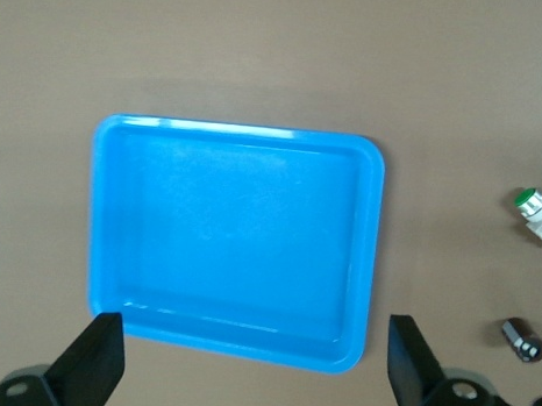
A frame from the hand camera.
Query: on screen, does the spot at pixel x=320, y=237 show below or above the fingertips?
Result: Above
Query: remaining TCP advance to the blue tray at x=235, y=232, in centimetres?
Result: 36.2 cm
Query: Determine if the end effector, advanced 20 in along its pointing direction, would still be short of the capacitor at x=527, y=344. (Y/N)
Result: N
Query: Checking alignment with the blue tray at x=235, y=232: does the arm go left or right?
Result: Left
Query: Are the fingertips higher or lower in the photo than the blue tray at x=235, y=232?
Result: Lower
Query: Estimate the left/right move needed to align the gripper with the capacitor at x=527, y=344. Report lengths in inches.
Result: 9.8 in right
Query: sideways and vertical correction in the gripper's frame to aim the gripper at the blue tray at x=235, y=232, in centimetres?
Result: 4.7 cm left, 4.2 cm down
